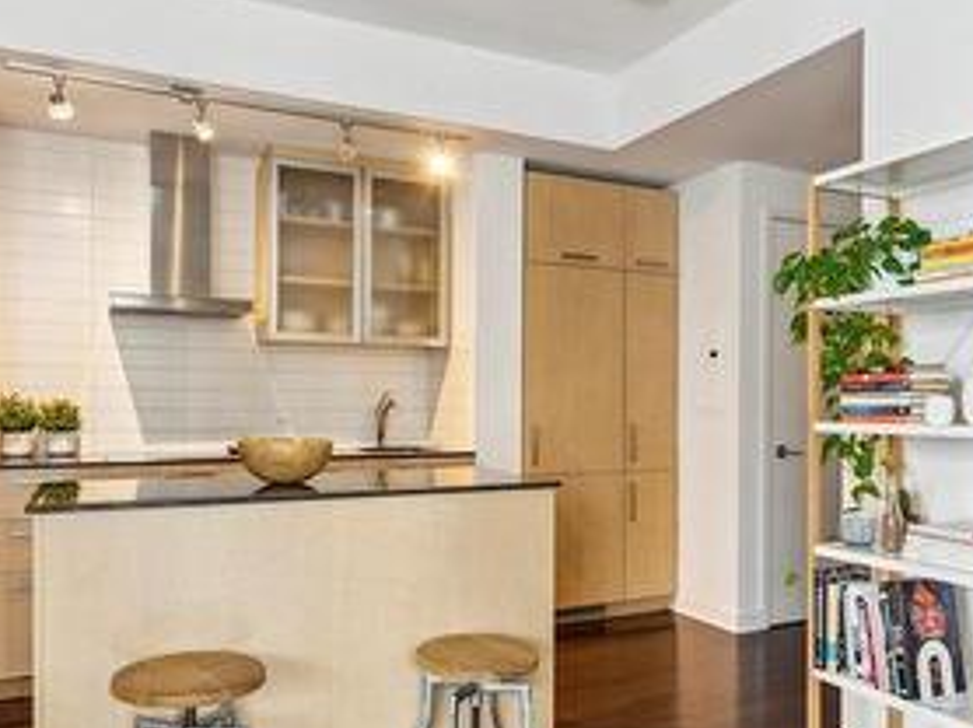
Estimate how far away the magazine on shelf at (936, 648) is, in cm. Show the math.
Opposite edges: (924, 579), (936, 701)
Physical span ≈ 33.1 cm
Span in pixels = √((936 - 924)² + (701 - 579)²) = 123 px
Focal length ≈ 880 px
Distance = focal length · physical span / span in pixels = 880 · 33.1 / 123 = 236.8 cm
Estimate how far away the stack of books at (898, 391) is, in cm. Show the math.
Opposite edges: (834, 395), (961, 395)
Physical span ≈ 35.3 cm
Span in pixels = 961 - 834 = 127 px
Distance = focal length · physical span / span in pixels = 880 · 35.3 / 127 = 244.6 cm
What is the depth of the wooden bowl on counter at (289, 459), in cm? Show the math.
Opposite edges: (233, 454), (333, 454)
Physical span ≈ 29.3 cm
Span in pixels = 333 - 233 = 100 px
Distance = focal length · physical span / span in pixels = 880 · 29.3 / 100 = 257.8 cm
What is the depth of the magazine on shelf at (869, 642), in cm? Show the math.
Opposite edges: (865, 582), (870, 685)
Physical span ≈ 29.3 cm
Span in pixels = √((870 - 865)² + (685 - 582)²) = 103 px
Distance = focal length · physical span / span in pixels = 880 · 29.3 / 103 = 250.3 cm
